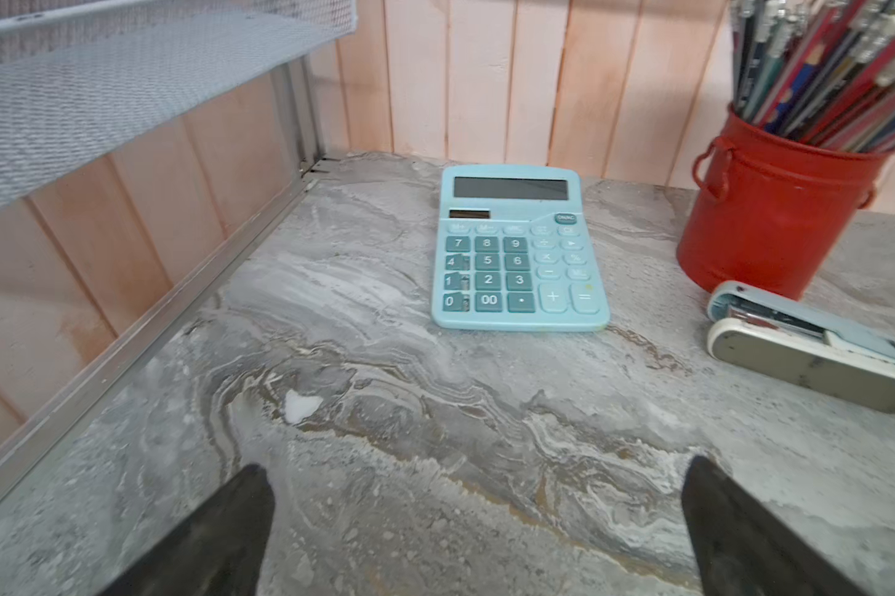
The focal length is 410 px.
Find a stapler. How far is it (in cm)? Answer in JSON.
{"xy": [813, 345], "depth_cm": 23.0}
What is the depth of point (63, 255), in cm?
27.9
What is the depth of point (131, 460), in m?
0.198
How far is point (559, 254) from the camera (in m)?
0.298
